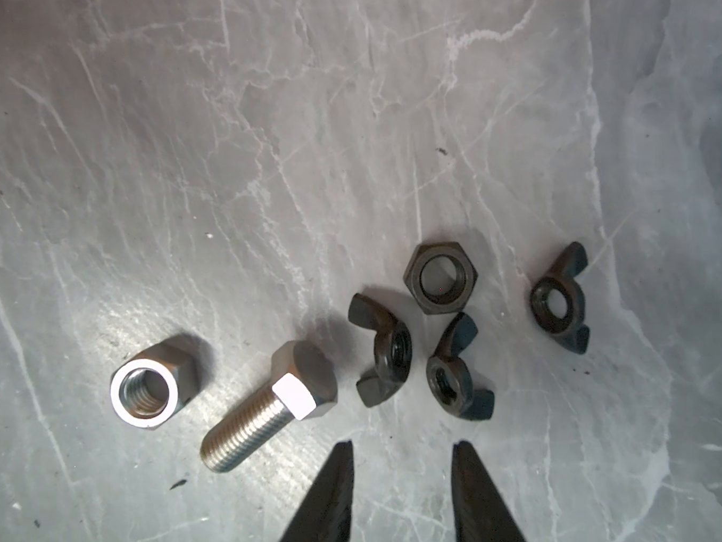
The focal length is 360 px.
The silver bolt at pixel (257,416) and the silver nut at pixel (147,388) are 4 cm apart.
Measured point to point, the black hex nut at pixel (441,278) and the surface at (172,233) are 10 cm apart.
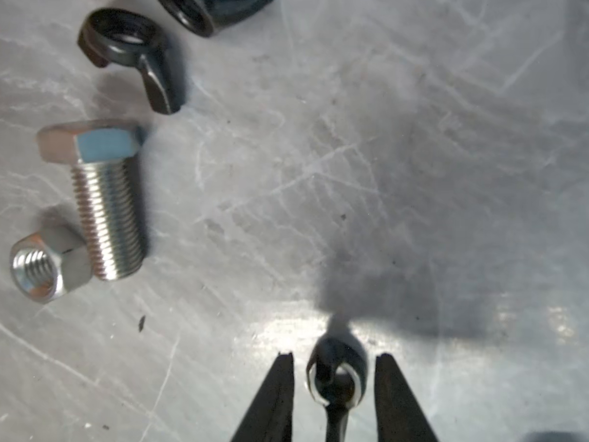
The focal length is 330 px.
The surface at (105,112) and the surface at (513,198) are 14 cm apart.
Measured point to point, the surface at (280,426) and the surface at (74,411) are 13 cm apart.
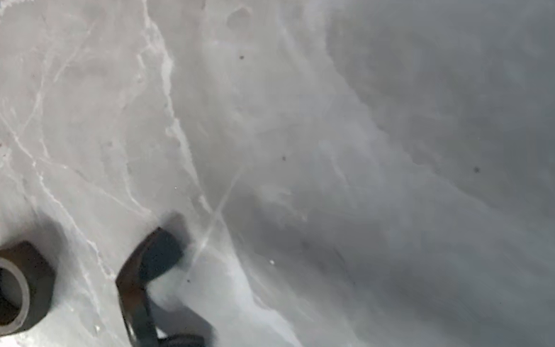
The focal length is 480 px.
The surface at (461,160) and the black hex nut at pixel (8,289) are 13 cm apart.
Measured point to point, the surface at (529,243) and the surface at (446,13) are 5 cm apart.
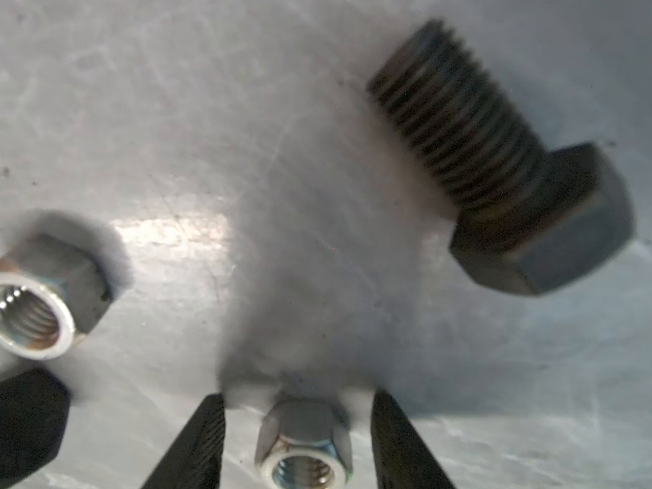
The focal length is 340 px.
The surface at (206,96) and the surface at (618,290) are 10 cm apart.
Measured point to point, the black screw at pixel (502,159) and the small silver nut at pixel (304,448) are 8 cm apart.
